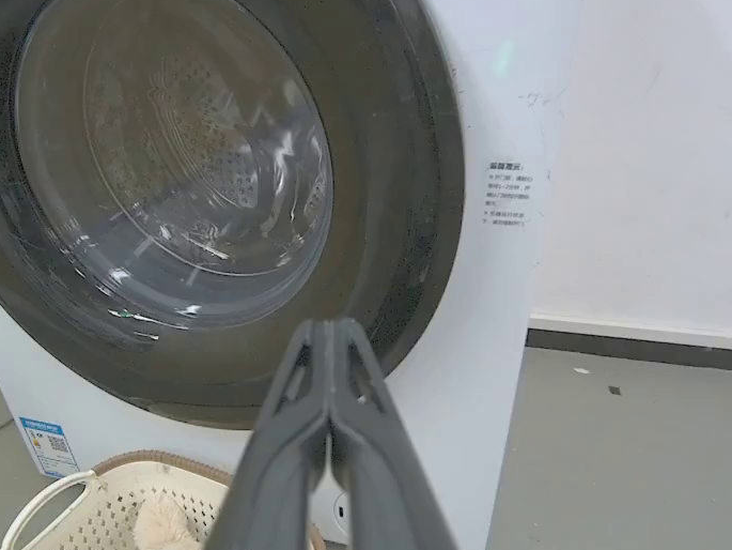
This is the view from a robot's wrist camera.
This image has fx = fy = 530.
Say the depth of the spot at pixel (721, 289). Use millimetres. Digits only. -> 899
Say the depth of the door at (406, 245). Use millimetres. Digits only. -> 381
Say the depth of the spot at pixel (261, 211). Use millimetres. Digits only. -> 483
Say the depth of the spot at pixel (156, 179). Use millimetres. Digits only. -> 493
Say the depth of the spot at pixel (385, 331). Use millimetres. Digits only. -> 414
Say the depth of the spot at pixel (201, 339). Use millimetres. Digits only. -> 502
